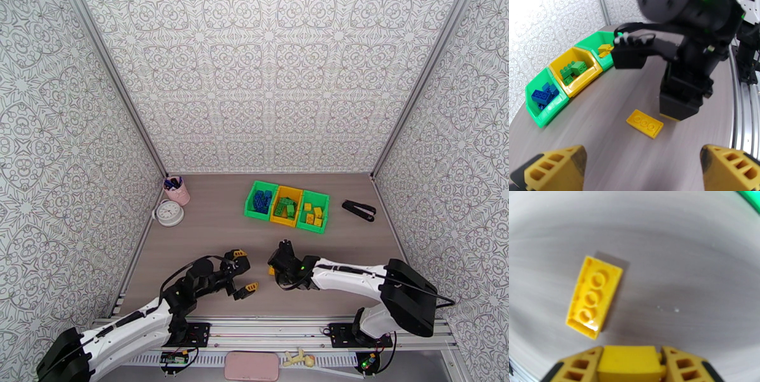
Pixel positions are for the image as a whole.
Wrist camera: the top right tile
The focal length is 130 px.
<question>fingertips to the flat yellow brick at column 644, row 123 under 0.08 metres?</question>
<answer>no</answer>
